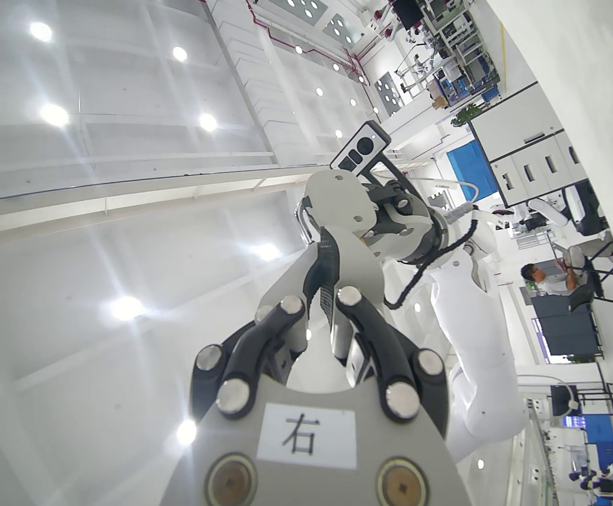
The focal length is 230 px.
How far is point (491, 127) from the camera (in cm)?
164.8
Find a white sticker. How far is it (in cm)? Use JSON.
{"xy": [297, 434], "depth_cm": 5.1}
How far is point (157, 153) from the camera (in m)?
3.264
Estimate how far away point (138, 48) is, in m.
3.256
